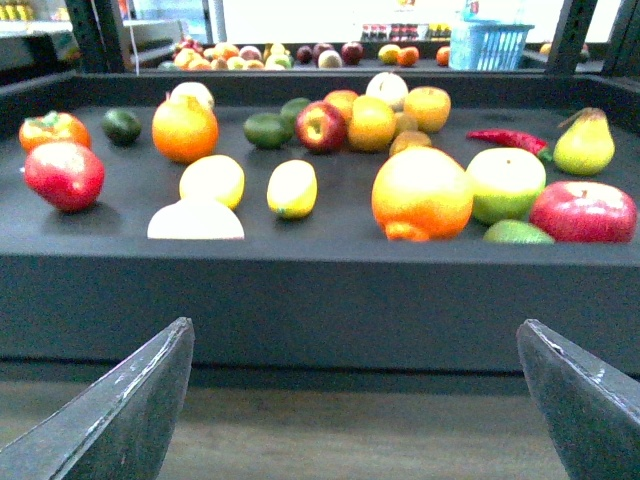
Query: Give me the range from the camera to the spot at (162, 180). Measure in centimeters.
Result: Roughly 54.6cm from the viewpoint.
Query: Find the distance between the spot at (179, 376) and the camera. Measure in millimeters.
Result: Roughly 90mm.
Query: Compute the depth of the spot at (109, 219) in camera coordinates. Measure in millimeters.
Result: It's about 442mm away.
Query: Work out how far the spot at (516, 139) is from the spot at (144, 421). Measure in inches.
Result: Looks like 27.0in.
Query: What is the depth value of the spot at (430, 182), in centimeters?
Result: 34.1cm, roughly.
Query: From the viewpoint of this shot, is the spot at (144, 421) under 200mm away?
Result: Yep
